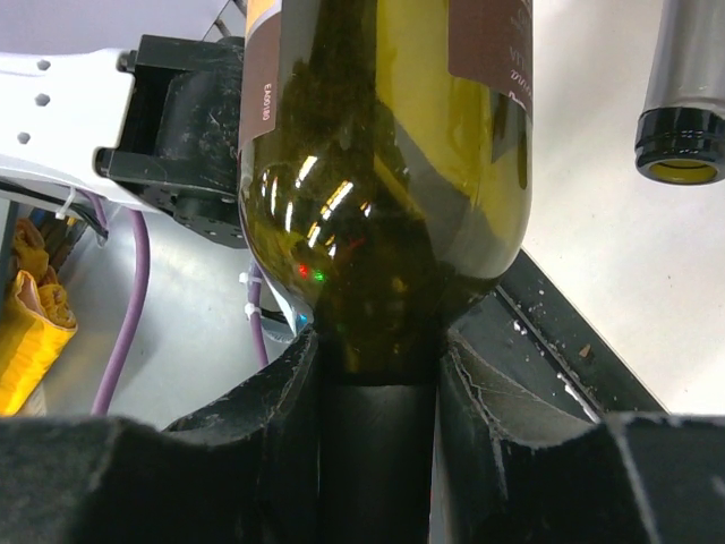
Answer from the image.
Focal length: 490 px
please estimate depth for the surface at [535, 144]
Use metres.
0.263 metres.
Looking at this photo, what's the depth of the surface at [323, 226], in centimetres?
10.6 centimetres.
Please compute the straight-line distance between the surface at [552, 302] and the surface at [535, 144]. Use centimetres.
8.8 centimetres.
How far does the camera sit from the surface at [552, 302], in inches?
9.5 inches.
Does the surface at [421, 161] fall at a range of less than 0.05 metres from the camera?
No.
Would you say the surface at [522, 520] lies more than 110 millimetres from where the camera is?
No.
